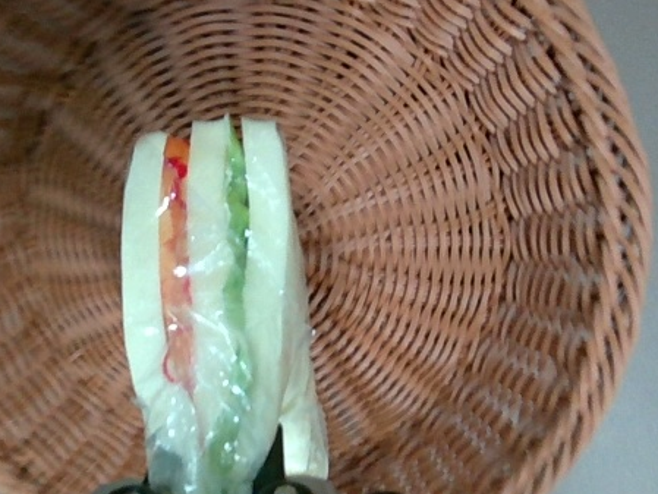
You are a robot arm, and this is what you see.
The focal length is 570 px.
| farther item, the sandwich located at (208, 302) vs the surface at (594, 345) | surface at (594, 345) |
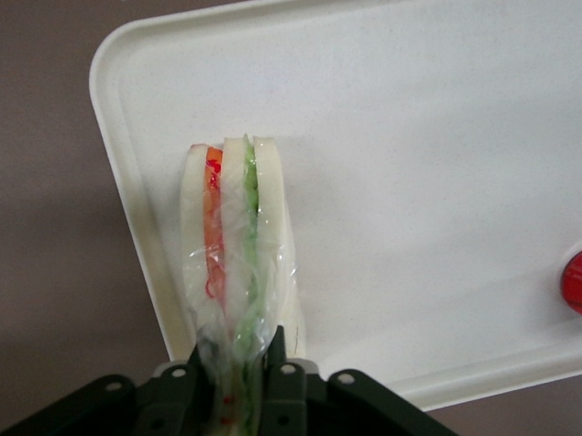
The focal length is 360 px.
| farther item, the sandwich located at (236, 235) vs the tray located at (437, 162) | tray |
